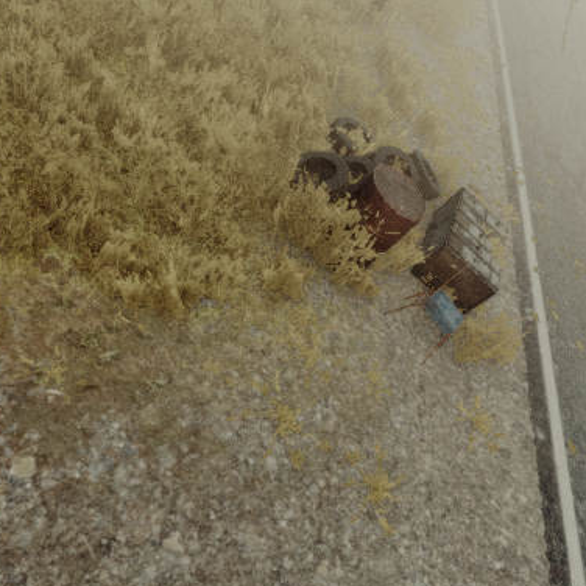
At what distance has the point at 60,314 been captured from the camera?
3283 millimetres

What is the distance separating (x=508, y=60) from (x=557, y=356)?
27.5 feet

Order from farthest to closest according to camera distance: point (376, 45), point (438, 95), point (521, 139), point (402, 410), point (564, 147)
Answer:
1. point (564, 147)
2. point (521, 139)
3. point (438, 95)
4. point (376, 45)
5. point (402, 410)

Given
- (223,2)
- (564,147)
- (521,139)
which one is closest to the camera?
(223,2)

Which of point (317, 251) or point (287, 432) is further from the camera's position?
point (317, 251)

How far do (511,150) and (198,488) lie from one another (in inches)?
318

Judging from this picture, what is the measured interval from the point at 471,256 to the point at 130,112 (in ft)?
11.3

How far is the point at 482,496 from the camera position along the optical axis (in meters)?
4.13

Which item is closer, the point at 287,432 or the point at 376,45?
the point at 287,432

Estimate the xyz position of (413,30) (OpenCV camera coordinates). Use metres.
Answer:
(2.20, -4.64, 9.45)

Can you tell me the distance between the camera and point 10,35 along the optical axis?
402 cm

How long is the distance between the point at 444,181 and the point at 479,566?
439cm

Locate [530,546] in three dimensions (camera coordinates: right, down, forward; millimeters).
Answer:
(2082, 2220, 4052)

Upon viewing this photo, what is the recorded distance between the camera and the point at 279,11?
666cm

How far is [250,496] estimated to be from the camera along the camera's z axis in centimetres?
305

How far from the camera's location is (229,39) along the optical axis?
580 centimetres

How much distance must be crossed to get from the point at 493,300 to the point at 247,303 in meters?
3.44

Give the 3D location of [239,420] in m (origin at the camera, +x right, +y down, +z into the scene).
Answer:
(-0.36, 0.88, 3.33)

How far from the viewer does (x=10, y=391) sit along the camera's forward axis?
2874 mm

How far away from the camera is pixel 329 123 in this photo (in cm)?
610

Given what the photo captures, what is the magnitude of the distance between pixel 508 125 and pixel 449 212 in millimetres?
4740

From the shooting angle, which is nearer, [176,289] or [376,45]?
[176,289]

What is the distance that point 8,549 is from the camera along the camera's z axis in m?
2.44
